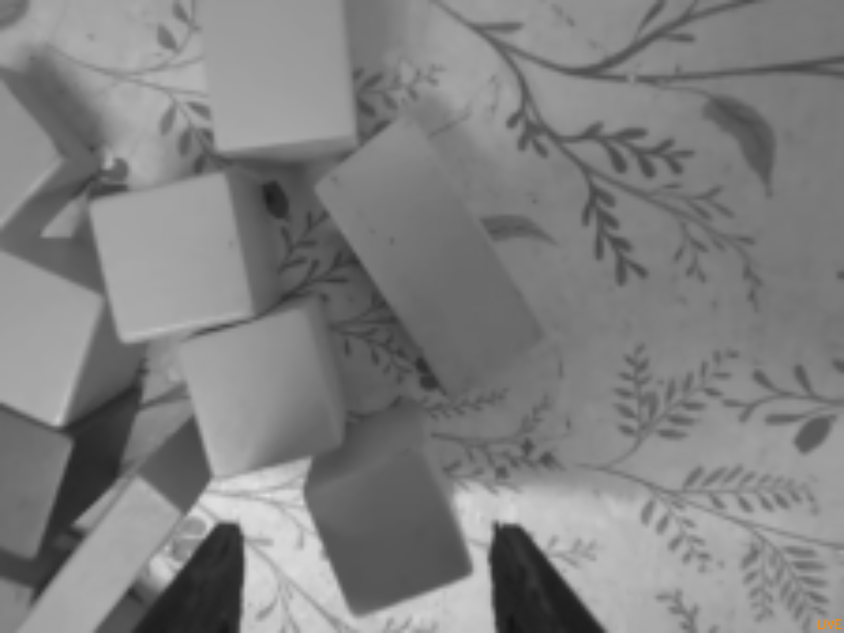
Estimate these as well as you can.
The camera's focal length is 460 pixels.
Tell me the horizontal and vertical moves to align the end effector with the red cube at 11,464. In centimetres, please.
8.1 left; 0.8 up
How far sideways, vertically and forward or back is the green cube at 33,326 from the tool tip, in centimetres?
7.4 left; 3.6 up; 2.4 forward
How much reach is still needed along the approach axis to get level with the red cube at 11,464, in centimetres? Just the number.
1.3
